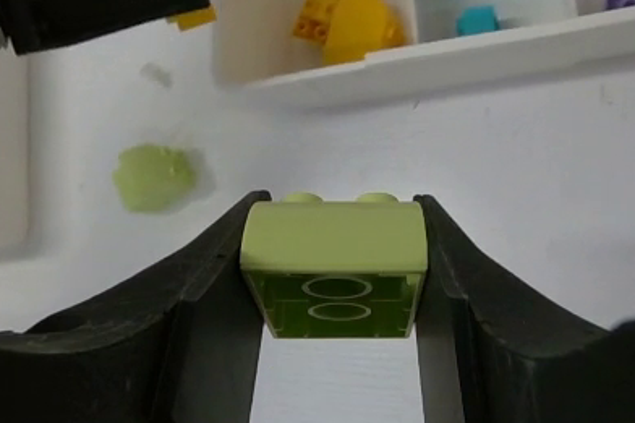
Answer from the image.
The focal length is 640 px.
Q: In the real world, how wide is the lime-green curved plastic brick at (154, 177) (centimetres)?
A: 5.4 centimetres
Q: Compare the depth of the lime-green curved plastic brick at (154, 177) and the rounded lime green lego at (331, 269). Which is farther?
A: the lime-green curved plastic brick
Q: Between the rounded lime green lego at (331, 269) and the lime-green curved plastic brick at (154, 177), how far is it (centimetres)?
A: 34.3 centimetres
